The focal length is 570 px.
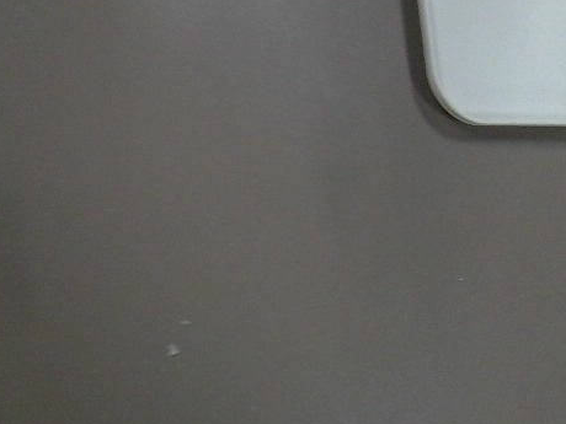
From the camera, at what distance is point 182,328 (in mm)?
298

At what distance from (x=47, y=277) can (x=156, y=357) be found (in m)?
0.067

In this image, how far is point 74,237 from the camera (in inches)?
11.23

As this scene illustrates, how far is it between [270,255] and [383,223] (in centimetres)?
7.5

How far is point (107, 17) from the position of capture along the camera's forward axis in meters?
0.306

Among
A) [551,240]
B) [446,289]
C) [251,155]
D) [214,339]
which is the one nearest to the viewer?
[214,339]

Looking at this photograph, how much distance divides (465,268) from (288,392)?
0.138 metres

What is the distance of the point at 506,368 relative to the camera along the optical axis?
362 mm

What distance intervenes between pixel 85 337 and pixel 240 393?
0.086m

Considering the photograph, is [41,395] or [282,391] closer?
[41,395]

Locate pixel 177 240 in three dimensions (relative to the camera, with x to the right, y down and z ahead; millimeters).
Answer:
(-56, 15, 303)

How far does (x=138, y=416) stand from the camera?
0.284 meters

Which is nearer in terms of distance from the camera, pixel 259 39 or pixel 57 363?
pixel 57 363

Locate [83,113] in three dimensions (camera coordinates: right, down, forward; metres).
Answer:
(-0.102, -0.050, 0.295)

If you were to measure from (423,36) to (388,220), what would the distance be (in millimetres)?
122

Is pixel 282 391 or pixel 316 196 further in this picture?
pixel 316 196

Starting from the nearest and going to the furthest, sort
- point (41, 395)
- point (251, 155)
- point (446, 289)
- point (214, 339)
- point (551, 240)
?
point (41, 395), point (214, 339), point (251, 155), point (446, 289), point (551, 240)

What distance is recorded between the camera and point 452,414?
344mm

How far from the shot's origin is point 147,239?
0.977ft

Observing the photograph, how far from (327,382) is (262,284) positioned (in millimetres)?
68

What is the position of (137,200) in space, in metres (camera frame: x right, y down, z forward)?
(-0.076, -0.006, 0.299)

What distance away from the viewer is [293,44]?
0.341 meters

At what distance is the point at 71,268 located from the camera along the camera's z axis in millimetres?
283
